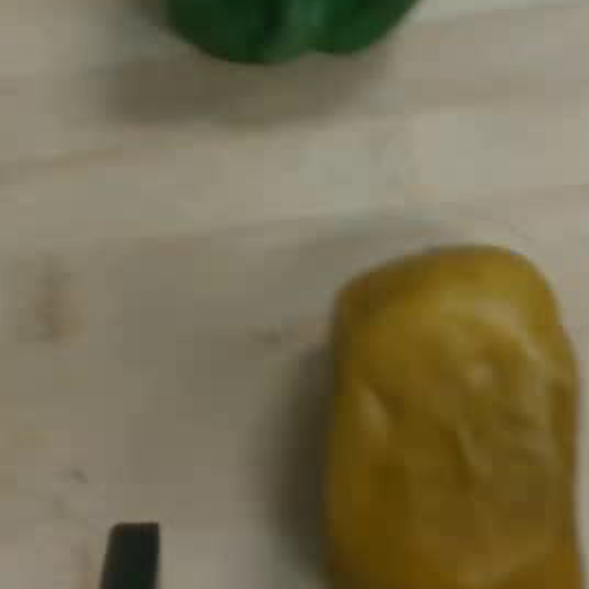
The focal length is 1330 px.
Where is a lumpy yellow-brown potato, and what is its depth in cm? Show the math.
Location: (453, 456)
Endpoints: (322, 470), (577, 464)
Size in pixels = √((577 - 322)² + (470 - 464)²) = 255 px
True size ≈ 5.2 cm
Depth = focal length · true size / size in pixels = 1330 · 5.2 / 255 = 27.1 cm
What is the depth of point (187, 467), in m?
0.319
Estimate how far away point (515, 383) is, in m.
0.271
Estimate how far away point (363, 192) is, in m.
0.333
